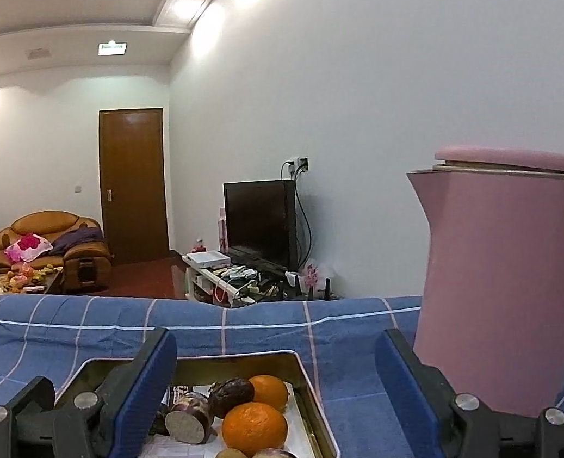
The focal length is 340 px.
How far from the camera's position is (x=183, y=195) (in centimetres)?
383.5

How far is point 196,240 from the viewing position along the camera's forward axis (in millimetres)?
3539

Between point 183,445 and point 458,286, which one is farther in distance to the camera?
point 183,445

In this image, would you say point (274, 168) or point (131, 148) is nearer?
point (274, 168)

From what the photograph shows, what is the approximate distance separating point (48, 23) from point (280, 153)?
314.2cm

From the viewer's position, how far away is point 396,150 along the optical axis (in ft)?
3.96

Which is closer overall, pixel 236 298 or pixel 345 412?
pixel 345 412

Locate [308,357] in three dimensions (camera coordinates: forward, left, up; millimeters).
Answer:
(315, -27, -128)

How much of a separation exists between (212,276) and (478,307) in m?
1.88

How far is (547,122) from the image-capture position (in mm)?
680

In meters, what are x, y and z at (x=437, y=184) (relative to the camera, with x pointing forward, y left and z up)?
(0.194, -0.098, 0.029)

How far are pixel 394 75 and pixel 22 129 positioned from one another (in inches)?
171.08

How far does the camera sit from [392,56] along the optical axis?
3.743ft

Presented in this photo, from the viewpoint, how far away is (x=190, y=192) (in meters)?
3.58

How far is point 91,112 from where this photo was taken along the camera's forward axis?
3726 mm

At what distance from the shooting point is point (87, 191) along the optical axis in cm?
379.0

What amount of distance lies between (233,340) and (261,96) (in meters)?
1.98
